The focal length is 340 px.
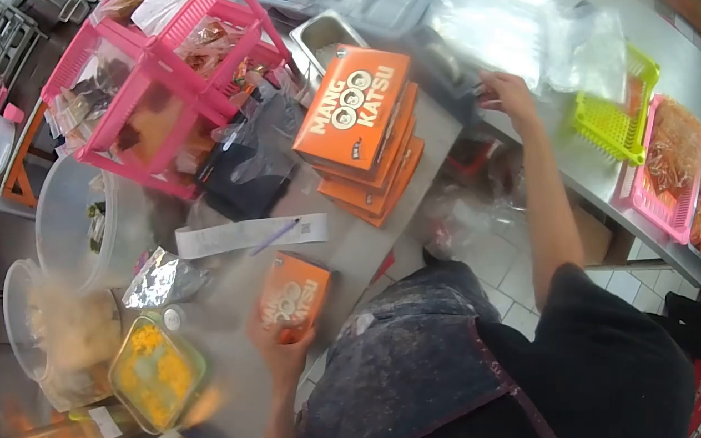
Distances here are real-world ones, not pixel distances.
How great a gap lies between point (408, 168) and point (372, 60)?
8.42 inches

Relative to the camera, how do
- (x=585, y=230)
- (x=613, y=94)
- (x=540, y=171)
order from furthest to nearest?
(x=585, y=230), (x=613, y=94), (x=540, y=171)

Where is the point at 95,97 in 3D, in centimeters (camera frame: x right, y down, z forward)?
(-43.3, -19.1, 42.9)

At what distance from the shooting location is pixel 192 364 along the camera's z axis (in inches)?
25.80

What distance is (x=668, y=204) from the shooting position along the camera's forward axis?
1.700 feet

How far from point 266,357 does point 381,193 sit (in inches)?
13.05

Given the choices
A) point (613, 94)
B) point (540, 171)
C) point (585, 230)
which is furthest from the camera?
point (585, 230)

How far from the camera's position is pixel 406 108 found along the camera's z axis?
0.480 metres

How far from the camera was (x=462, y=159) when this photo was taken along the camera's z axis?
1238mm

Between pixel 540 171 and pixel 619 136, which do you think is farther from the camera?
pixel 619 136

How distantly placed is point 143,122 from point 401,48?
22.00 inches

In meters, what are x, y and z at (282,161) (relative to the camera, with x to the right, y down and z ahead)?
(-0.133, -0.111, 0.654)

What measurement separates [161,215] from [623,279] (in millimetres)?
1706

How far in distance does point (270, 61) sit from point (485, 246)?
0.977 m

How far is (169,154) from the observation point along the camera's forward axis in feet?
1.815

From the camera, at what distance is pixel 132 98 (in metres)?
0.415

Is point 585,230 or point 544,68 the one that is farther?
point 585,230

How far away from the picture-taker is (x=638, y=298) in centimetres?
113.9

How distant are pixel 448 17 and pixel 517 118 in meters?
0.344

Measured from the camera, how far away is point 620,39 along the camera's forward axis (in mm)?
521

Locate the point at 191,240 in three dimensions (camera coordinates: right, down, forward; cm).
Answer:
(-30.6, 4.7, 61.2)

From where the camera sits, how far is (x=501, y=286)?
1275 mm
